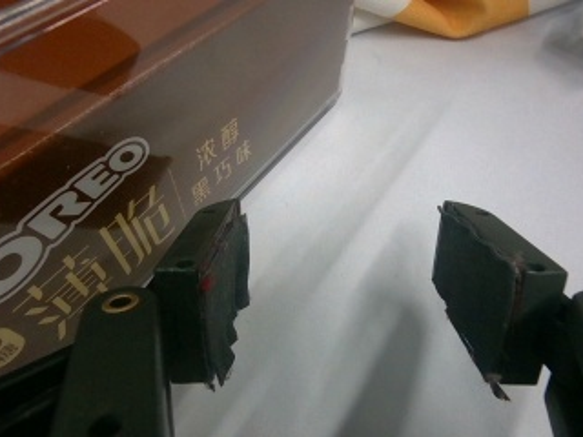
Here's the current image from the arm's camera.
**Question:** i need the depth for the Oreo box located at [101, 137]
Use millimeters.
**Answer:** 74 millimeters

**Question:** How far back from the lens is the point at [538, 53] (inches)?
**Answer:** 7.2 inches

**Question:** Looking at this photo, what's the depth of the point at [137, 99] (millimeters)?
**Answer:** 77 millimeters

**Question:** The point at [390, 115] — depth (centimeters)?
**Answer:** 15.7 centimeters

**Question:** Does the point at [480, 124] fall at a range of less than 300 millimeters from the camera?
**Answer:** yes

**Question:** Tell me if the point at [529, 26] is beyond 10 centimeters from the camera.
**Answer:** yes

